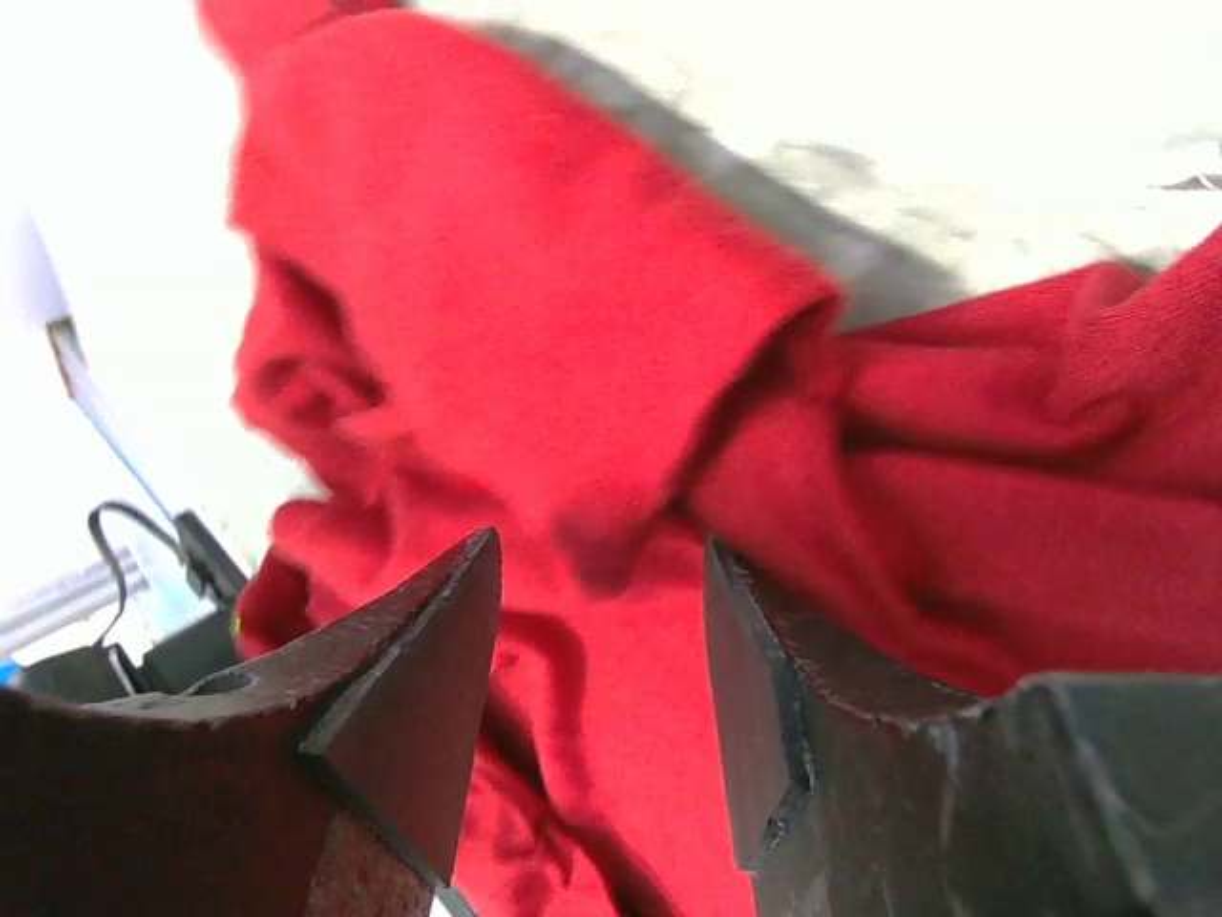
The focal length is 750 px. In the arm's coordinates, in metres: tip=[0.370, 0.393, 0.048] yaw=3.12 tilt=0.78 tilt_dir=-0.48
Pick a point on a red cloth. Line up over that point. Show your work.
Red cloth: at (516, 333)
Where the gripper would land: (601, 546)
Error right in the picture ≈ -0.023 m
Error up in the picture ≈ 0.039 m
Picture right, in the arm's axes = (cos(yaw), sin(yaw)) = (cos(3.12), sin(3.12)) = (-1.000, 0.022)
Picture up, in the arm's axes = (-sin(yaw), cos(yaw)) = (-0.022, -1.000)
Move = error right · picture right + error up · picture up = -0.023 · (-1.000, 0.022) + 0.039 · (-0.022, -1.000) = (0.022, -0.040) m
Target = tip + move = (0.370, 0.393) + (0.022, -0.040) = (0.392, 0.353) m
Length of the move = √(0.022² + (-0.040)²) = 0.046 m
Lined up before the move (within 0.02 m)? 0.046 ≥ 0.02, so no
